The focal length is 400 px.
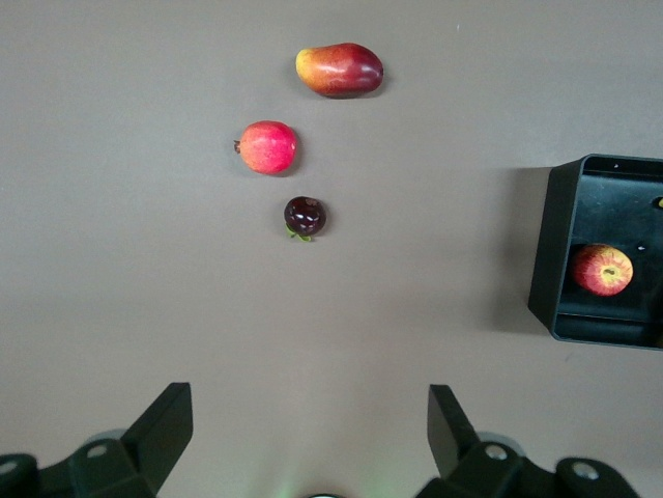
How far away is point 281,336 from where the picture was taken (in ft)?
2.163

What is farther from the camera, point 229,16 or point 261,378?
point 261,378

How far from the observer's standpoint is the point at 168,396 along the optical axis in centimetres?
13.7

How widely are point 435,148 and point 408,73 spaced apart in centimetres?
11.6

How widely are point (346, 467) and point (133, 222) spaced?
54.5cm

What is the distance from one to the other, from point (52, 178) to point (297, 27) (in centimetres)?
45.7

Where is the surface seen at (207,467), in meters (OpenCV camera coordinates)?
(-0.226, 0.380, 0.708)

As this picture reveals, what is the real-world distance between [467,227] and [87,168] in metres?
0.606

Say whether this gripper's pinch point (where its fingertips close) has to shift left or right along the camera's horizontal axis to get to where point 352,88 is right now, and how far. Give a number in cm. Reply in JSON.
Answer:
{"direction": "right", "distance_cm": 3.5}

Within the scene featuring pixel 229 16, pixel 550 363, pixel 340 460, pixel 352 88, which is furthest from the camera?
pixel 340 460

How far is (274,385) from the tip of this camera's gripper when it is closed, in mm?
542

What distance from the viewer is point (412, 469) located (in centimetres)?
68.2

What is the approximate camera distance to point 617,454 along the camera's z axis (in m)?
0.654

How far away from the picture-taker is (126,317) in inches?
26.46

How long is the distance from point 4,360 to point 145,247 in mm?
340

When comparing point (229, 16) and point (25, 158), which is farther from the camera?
point (25, 158)

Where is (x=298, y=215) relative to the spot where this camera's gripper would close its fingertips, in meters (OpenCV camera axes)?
(-0.041, -0.116, 0.407)

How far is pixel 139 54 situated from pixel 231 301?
0.403 meters

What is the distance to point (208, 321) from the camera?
663 mm

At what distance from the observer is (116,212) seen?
644mm

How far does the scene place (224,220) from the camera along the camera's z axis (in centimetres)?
63.4

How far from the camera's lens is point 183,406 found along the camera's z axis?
144 millimetres

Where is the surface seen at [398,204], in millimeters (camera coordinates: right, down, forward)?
(97, -74, 612)

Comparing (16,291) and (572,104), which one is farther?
(16,291)

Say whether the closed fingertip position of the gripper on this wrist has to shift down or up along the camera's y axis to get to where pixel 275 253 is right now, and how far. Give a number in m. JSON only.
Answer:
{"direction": "up", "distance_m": 0.062}

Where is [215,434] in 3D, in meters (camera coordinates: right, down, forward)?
(-0.207, 0.315, 0.696)

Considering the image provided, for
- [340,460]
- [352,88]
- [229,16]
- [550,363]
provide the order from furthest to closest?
[340,460]
[550,363]
[229,16]
[352,88]
